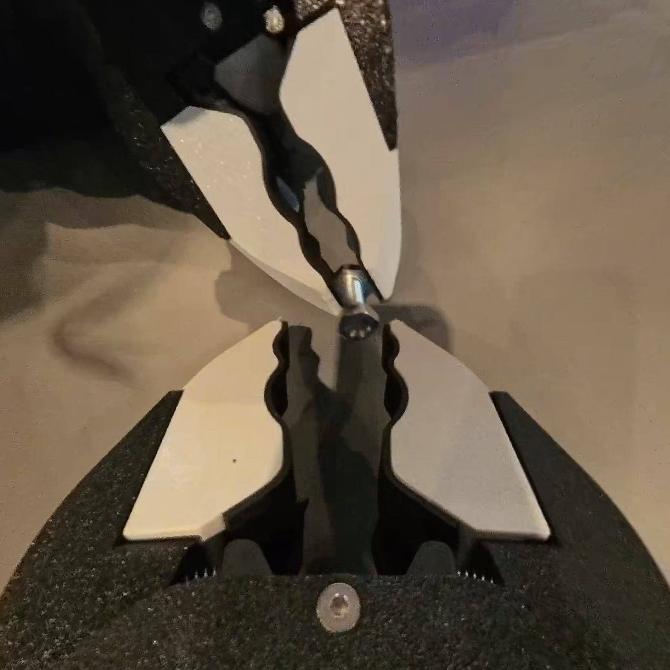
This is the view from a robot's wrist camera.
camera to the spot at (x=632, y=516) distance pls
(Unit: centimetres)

Approximately 13 cm

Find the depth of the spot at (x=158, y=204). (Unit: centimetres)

Approximately 19 cm

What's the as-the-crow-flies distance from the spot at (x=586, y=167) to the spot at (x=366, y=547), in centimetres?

Approximately 22 cm

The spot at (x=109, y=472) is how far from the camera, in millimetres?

Approximately 70 mm

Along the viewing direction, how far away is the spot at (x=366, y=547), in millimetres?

Approximately 130 mm

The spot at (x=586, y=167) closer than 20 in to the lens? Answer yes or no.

Yes

